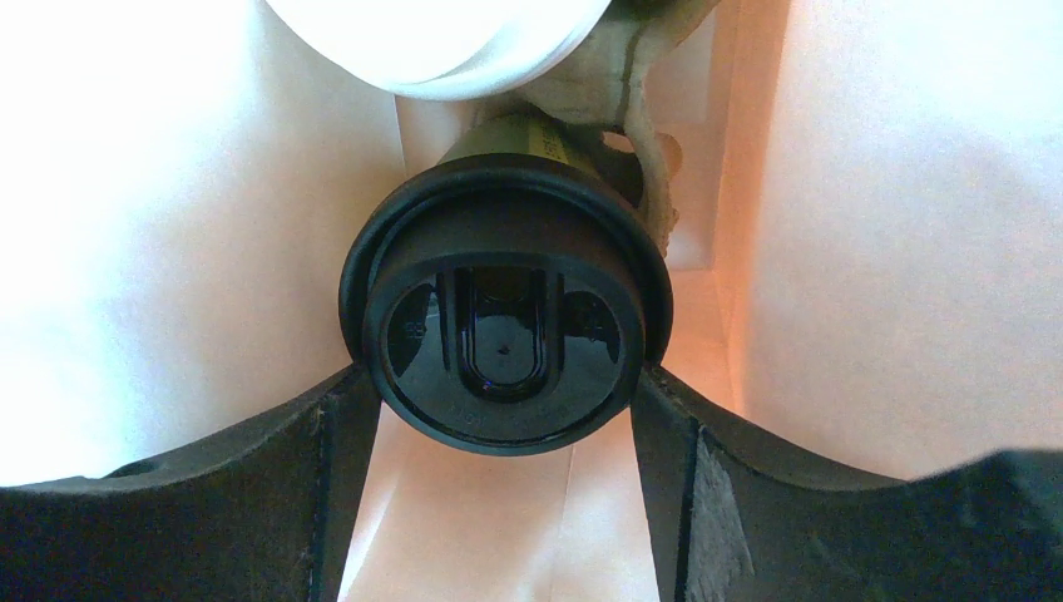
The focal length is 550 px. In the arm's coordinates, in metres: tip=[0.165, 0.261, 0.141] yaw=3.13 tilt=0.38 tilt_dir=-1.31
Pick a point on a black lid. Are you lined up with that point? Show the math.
Black lid: pixel (507, 291)
Spot straight below the gripper: (503, 370)
Offset right in the image ≈ 0.002 m
Offset up in the image ≈ 0.027 m
Image right, in the arm's axes = (cos(yaw), sin(yaw)) = (cos(3.13), sin(3.13)) = (-1.000, 0.012)
Image up, in the arm's axes = (-sin(yaw), cos(yaw)) = (-0.012, -1.000)
Move = offset right × image right + offset up × image up = 0.002 × (-1.000, 0.012) + 0.027 × (-0.012, -1.000) = (-0.002, -0.027) m
Goal = tip + move = (0.165, 0.261) + (-0.002, -0.027) = (0.163, 0.234) m
Length of the move = √((-0.002)² + (-0.027)²) = 0.027 m
Lined up (within 0.02 m)? 0.027 ≥ 0.02, so no
